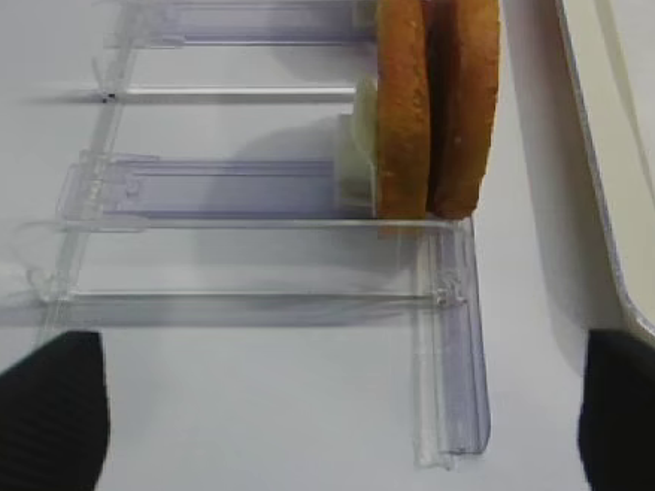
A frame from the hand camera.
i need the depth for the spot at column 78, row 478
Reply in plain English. I'd say 111 millimetres.
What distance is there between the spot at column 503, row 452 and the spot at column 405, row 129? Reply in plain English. 126 millimetres or so.
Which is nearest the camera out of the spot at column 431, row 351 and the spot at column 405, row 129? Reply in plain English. The spot at column 405, row 129, by the look of it.
